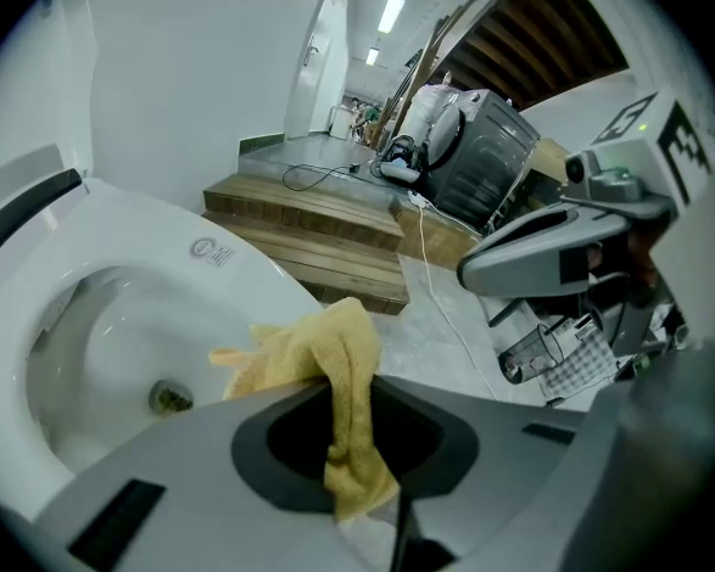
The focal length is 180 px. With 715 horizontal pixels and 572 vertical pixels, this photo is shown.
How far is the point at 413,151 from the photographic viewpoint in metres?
1.449

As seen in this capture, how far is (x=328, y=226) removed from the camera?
837 mm

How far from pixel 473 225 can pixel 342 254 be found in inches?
41.96

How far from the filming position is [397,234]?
35.12 inches

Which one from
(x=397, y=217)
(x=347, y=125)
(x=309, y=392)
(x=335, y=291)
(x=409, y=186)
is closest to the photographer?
(x=309, y=392)

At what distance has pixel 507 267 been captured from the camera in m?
0.085

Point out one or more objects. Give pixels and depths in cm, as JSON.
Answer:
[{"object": "seat", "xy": [218, 276], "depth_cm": 13.7}, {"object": "cloth", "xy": [334, 366], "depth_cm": 9.5}]

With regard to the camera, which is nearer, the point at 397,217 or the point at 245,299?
the point at 245,299

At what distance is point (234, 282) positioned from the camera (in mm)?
140

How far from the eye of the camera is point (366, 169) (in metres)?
1.288

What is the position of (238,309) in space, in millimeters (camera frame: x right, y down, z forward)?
(-101, 20, 137)

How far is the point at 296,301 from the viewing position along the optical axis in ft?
0.491

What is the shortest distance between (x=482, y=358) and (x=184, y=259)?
108.8cm

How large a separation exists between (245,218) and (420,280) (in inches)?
38.67

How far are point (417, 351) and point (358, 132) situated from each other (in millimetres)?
4805

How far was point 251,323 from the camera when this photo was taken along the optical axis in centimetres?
13.5

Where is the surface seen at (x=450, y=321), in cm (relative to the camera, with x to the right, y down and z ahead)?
(47.1, 18.2, 87.7)

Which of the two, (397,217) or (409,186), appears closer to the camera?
(397,217)
